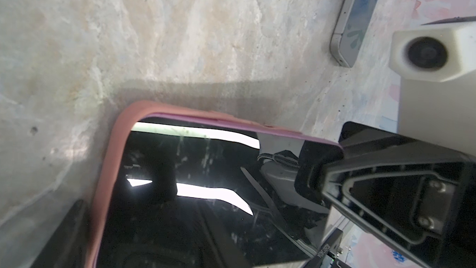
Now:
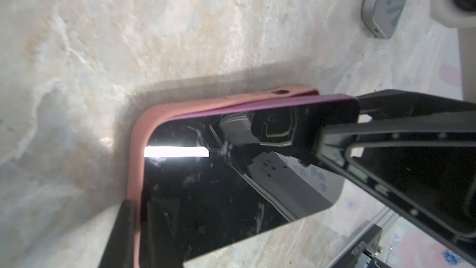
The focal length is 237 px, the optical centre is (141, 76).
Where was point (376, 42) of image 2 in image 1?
[340, 69]
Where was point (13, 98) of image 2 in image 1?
[55, 138]
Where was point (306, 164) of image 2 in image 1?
moved
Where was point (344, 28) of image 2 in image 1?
[316, 60]
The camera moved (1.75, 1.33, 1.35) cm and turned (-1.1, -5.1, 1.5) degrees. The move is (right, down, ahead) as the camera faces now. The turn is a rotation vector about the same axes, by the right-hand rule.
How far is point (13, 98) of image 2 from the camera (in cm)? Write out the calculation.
In image 1: (55, 138)
Lens distortion: small
Corrected for the turn = (55, 138) rotated by (1.1, 5.1, -1.5) degrees = (80, 133)
Shift in x = 80 - 13 = 67 px
Pixels from centre = 80 - 141 = -61 px
Depth = (focal length * move right - pixels from centre * move ahead) / shift = (237 * 1.75 - (-61) * 1.35) / 67 = (414.75 - (-82.35)) / 67 = 497.1 / 67 = 7.4 cm
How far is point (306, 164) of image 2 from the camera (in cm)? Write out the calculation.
In image 1: it moved, so can't triangulate
Depth by eye ≈ 13.7 cm
